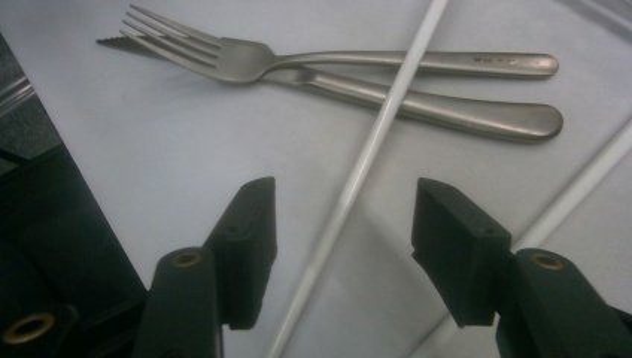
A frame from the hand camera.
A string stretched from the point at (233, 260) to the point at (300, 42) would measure 131 millimetres.
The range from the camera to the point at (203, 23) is 175 millimetres.
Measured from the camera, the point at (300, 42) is 166 millimetres away.
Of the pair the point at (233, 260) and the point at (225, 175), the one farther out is the point at (225, 175).
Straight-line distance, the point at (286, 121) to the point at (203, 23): 79 millimetres.
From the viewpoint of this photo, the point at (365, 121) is 147 millimetres away.
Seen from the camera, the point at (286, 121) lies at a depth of 151 millimetres.
